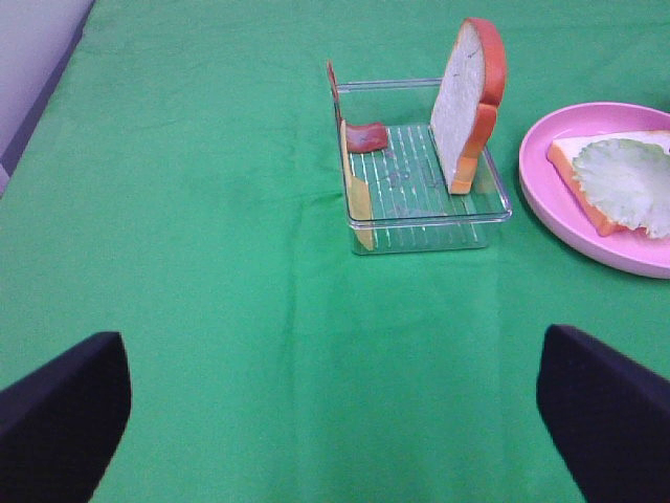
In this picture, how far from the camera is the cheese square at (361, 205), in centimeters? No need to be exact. 47
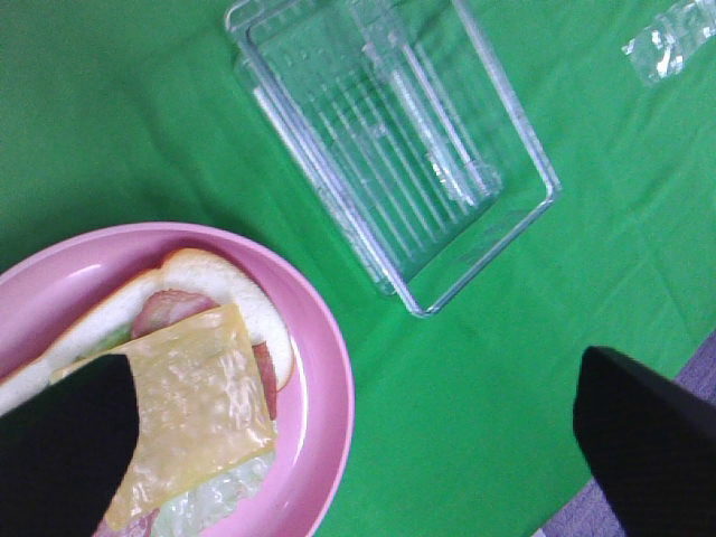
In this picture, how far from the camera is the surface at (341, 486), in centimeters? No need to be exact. 35
